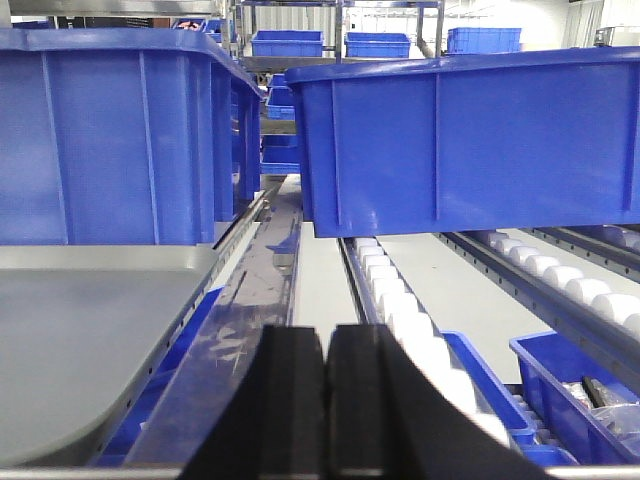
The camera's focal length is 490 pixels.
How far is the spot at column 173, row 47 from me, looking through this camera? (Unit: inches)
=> 13.5 in
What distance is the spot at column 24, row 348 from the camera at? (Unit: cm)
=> 26.1 cm
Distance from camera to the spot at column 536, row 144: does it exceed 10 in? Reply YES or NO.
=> YES
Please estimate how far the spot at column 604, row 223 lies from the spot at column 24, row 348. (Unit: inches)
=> 20.4 in
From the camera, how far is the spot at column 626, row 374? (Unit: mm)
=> 297 mm
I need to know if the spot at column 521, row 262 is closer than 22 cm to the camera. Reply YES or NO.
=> NO
